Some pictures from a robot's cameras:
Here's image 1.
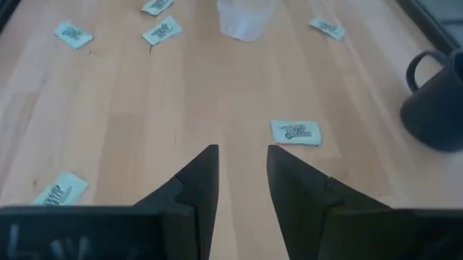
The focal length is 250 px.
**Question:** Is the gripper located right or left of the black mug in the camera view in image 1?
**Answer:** Left.

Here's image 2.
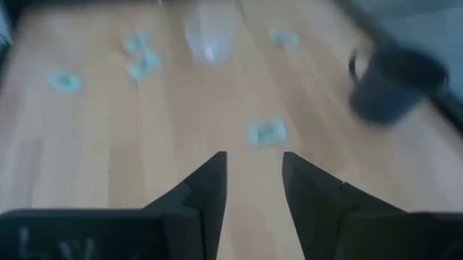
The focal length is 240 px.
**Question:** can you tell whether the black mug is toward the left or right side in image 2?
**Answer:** Right.

